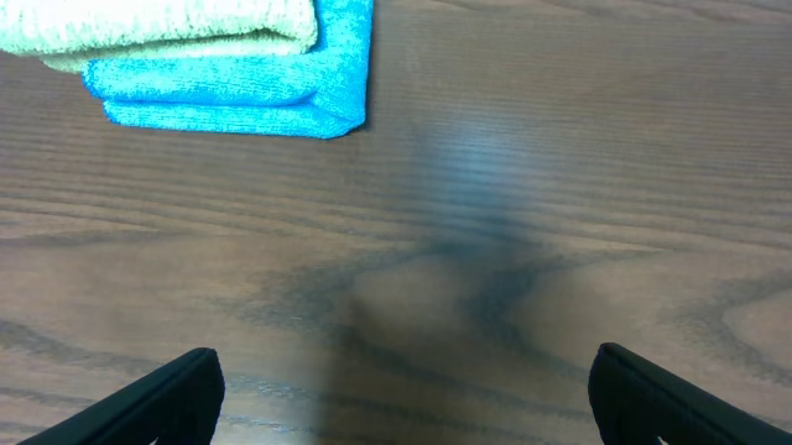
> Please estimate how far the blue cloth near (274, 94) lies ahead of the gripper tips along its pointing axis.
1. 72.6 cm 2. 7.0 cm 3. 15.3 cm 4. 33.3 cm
3.
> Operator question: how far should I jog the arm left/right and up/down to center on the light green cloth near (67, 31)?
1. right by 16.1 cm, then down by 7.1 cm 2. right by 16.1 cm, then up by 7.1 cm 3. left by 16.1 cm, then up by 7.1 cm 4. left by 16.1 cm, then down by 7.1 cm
3.
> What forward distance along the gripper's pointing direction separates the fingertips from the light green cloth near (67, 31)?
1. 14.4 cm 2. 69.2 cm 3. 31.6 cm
1.
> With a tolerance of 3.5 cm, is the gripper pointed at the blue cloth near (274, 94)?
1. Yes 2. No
2.
